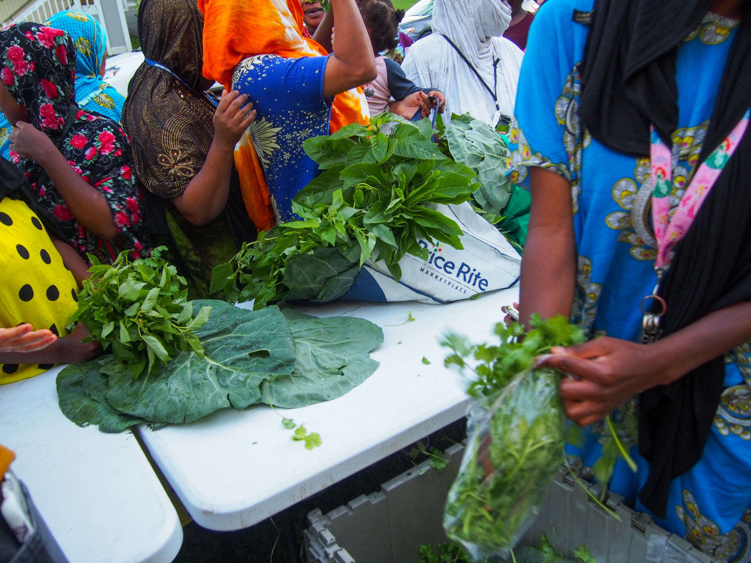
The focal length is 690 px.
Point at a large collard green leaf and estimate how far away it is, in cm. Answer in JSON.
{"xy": [213, 374], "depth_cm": 113.7}
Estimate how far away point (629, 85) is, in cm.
83.6
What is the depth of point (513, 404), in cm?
79.2
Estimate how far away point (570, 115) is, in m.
0.870
